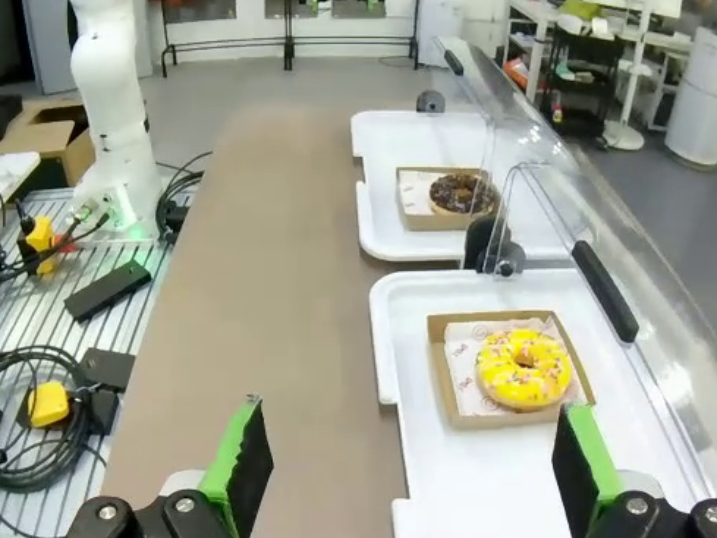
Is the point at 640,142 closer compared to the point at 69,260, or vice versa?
the point at 69,260

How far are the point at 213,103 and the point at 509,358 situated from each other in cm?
331.0

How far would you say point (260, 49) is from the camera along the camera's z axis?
410.1 centimetres

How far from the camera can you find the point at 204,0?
379.4 cm

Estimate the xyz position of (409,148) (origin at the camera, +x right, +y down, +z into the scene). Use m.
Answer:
(0.088, -0.208, 0.903)

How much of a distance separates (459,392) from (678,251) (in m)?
2.14

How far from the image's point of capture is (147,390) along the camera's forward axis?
508 millimetres

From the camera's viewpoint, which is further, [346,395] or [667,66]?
[667,66]

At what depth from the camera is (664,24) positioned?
291.0 centimetres

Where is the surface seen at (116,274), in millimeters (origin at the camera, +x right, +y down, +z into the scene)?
(-414, 11, 847)

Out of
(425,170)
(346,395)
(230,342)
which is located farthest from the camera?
(425,170)

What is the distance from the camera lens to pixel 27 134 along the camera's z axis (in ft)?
7.69

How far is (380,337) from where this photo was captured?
0.53m

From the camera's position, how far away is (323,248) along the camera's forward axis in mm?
692

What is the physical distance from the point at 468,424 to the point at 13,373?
2.174 ft

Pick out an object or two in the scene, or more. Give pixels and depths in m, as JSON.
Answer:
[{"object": "yellow donut", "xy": [521, 368], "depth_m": 0.487}, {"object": "metal rack", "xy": [16, 339], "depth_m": 0.740}, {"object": "chocolate donut", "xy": [458, 192], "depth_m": 0.745}]

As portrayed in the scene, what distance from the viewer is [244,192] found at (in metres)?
0.81

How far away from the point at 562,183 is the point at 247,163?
57.1 centimetres
